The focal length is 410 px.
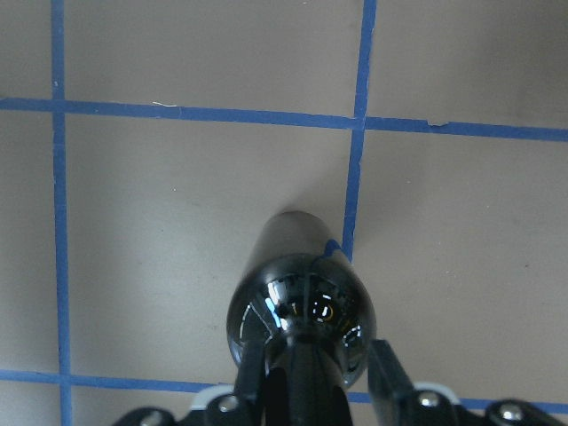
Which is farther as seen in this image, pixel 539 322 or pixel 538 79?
pixel 539 322

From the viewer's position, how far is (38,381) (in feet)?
1.202

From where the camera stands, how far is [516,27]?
315 mm

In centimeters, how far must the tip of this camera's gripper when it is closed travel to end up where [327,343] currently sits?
0.9

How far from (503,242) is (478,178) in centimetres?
5.9

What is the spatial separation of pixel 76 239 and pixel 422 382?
1.065 feet

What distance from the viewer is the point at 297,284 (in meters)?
0.185

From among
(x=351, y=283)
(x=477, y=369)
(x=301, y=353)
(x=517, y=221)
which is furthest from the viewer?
(x=477, y=369)

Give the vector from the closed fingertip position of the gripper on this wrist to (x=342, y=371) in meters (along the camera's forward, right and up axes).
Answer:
(0.003, 0.010, -0.004)

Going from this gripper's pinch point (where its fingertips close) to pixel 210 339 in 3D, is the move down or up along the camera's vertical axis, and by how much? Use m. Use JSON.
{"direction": "down", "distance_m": 0.054}

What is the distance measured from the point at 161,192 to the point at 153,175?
0.050ft

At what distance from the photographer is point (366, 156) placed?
0.332m

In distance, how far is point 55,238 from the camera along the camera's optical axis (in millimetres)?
345

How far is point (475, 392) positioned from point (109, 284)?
337mm

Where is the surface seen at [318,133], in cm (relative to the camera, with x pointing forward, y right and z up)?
(32.9, 2.3, 6.1)

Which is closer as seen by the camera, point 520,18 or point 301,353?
point 301,353

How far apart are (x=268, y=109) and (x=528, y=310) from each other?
280mm

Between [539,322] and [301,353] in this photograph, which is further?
[539,322]

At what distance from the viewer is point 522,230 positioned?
0.342m

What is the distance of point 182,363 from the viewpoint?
36.3cm

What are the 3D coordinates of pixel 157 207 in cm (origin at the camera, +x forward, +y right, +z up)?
(34.0, -10.9, 0.2)

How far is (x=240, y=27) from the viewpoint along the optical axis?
1.036ft

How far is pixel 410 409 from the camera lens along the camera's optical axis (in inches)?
4.23

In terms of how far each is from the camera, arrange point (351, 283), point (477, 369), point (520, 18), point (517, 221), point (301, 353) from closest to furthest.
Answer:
point (301, 353) → point (351, 283) → point (520, 18) → point (517, 221) → point (477, 369)

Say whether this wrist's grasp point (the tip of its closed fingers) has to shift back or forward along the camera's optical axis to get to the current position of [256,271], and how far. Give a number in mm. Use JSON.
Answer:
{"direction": "forward", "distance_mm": 37}

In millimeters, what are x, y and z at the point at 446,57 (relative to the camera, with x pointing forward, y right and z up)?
(319, 123, 119)

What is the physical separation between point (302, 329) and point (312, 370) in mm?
31
